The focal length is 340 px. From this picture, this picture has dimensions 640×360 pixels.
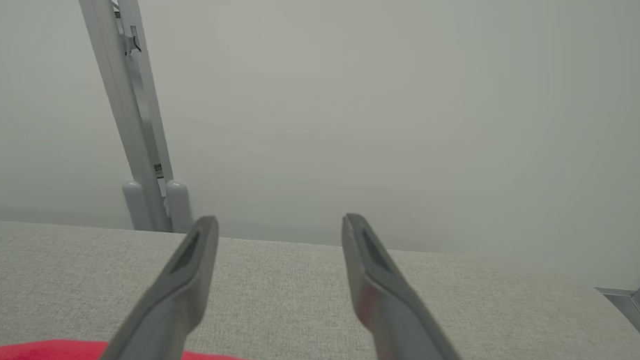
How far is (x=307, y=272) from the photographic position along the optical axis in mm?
309

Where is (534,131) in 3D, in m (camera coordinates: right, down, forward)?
(0.284, -0.064, 0.500)

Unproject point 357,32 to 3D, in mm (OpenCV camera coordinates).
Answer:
(42, -173, 421)

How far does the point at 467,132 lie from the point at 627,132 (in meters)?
0.20

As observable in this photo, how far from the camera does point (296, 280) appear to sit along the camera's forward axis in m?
0.30

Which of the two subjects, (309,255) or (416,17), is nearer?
(309,255)

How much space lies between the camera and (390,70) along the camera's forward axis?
0.45 metres

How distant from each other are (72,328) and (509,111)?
536 mm

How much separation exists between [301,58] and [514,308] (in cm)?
34.3

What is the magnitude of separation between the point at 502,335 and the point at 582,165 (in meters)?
0.36

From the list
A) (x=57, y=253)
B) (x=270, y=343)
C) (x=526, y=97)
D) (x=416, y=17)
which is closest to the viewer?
(x=270, y=343)

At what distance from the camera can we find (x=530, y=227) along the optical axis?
59.8 cm

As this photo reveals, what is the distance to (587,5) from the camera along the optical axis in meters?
0.41

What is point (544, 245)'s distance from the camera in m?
0.62

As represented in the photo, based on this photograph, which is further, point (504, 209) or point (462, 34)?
point (504, 209)

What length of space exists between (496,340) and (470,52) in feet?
1.06

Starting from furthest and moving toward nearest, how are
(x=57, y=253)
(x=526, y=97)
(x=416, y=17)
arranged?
(x=526, y=97), (x=416, y=17), (x=57, y=253)

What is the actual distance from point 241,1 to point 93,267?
32.8 centimetres

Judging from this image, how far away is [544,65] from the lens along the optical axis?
0.45 m

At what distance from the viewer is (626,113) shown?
478 millimetres

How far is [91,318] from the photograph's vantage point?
0.24m

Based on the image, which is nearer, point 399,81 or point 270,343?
point 270,343

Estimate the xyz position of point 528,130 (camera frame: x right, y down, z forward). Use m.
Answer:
(0.276, -0.066, 0.499)
